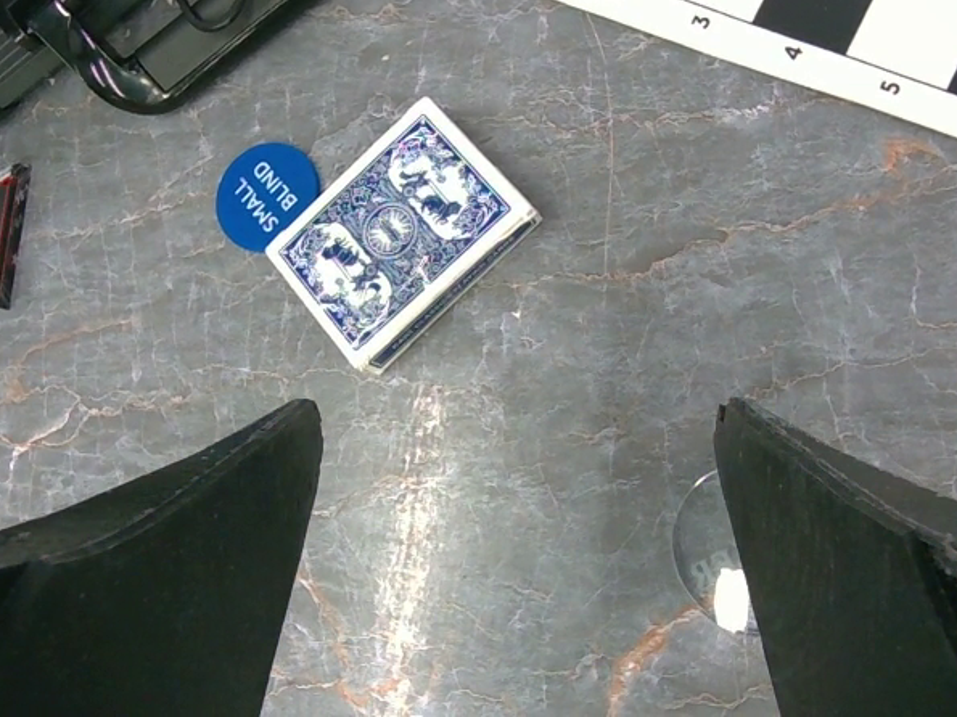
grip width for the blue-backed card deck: 8.9 cm
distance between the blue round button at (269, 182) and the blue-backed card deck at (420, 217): 8.0 cm
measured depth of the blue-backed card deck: 26.4 cm
